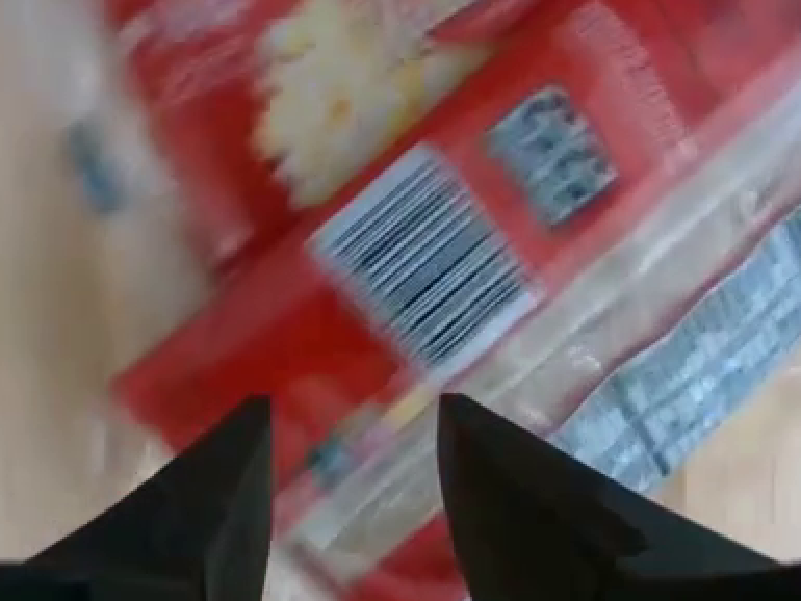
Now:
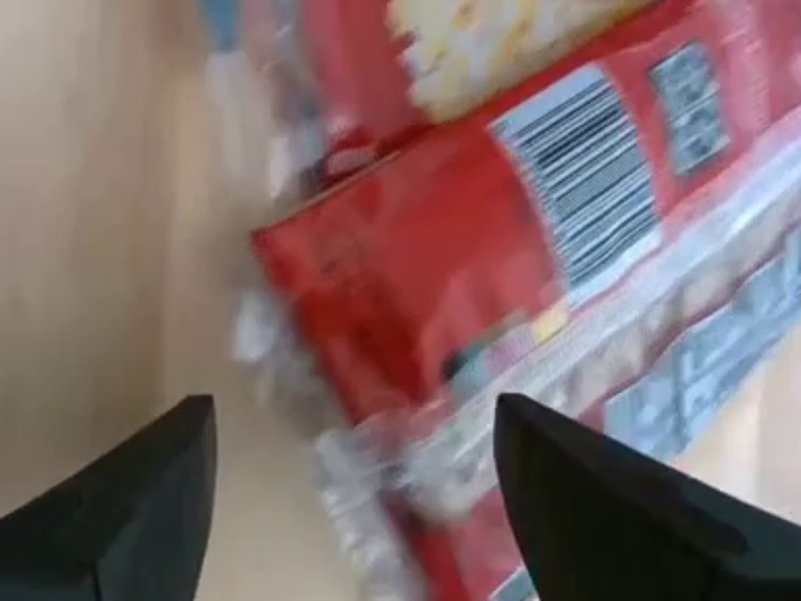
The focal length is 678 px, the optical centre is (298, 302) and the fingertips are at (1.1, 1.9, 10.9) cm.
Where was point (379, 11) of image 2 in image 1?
[241, 147]
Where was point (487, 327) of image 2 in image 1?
[338, 423]
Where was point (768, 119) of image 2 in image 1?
[684, 126]
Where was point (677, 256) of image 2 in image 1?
[563, 310]
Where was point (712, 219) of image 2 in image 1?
[614, 257]
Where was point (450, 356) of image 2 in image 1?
[307, 452]
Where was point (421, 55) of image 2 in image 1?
[297, 165]
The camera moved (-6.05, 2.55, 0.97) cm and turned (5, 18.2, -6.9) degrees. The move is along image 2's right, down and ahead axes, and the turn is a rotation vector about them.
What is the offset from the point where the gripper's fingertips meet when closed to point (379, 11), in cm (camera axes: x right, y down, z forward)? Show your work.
Match in image 1: (241, 147)
Lens distortion: small
Without the rotation = (241, 147) rotated by (-5, -18.2, 6.9) degrees = (31, 180)
Disparity in x = 31 − 379 = -348 px
Pixels from centre = 31 − 298 = -267 px
Depth = (focal length × move right − pixels from centre × move ahead) ÷ disparity = (678 × (-6.05) − (-267) × 0.97) ÷ (-348) = (-4101.9 − (-258.99)) ÷ (-348) = -3842.91 ÷ (-348) = 11.0 cm
Right of the camera = (x − centre x) × depth ÷ focal length = (379 − 298) × 11.0 ÷ 678 = 1.3 cm
Down from the camera = (y − centre y) × depth ÷ focal length = (11 − 302) × 11.0 ÷ 678 = -4.7 cm
Offset = (right, down, depth) − fingertips = (1.3, -4.7, 11.0) − (1.1, 1.9, 10.9) = (0.2, -6.6, 0.1) cm
Between the fingers? no
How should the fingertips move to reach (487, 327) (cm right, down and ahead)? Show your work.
Match in image 1: (338, 423)
Lens distortion: small
Without the rotation = (338, 423) rotated by (-5, -18.2, 6.9) degrees = (98, 482)
Disparity in x = 98 − 487 = -389 px
Pixels from centre = 98 − 298 = -200 px
Depth = (focal length × move right − pixels from centre × move ahead) ÷ disparity = (678 × (-6.05) − (-200) × 0.97) ÷ (-389) = (-4101.9 − (-194)) ÷ (-389) = -3907.9 ÷ (-389) = 10.0 cm
Right of the camera = (x − centre x) × depth ÷ focal length = (487 − 298) × 10.0 ÷ 678 = 2.8 cm
Down from the camera = (y − centre y) × depth ÷ focal length = (327 − 302) × 10.0 ÷ 678 = 0.4 cm
Offset = (right, down, depth) − fingertips = (2.8, 0.4, 10.0) − (1.1, 1.9, 10.9) = (1.7, -1.5, -0.9) cm
Between the fingers? maybe
